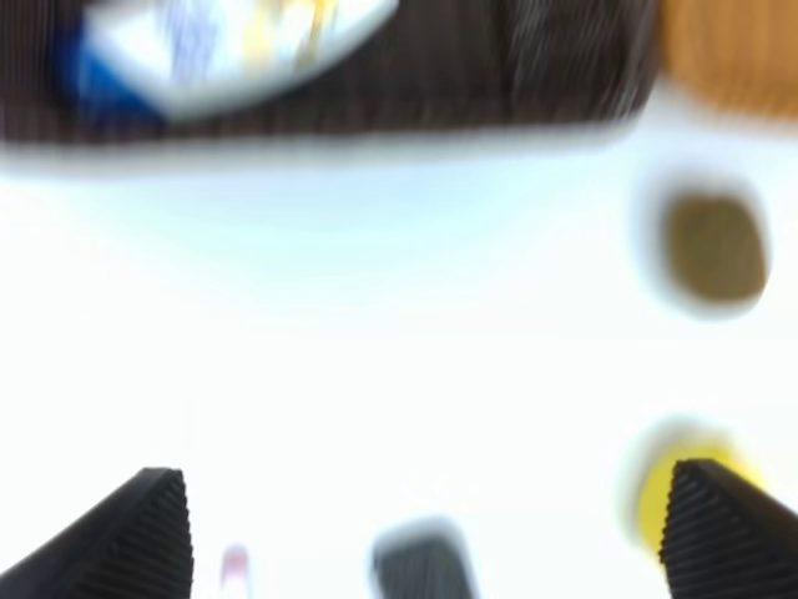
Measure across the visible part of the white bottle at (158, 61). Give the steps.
True size ≈ 13.0 cm
Edge pixels: (60, 61), (341, 61)
Apparent size = 341 - 60 = 281 px
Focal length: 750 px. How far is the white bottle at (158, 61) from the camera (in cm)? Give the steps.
Distance = focal length * true size / apparent size = 750 * 13.0 / 281 = 34.7 cm
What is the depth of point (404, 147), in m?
0.401
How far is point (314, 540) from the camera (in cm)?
39.2
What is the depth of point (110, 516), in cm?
10.1
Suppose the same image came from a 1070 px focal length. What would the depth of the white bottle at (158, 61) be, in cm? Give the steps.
Distance = focal length * true size / apparent size = 1070 * 13.0 / 281 = 49.5 cm
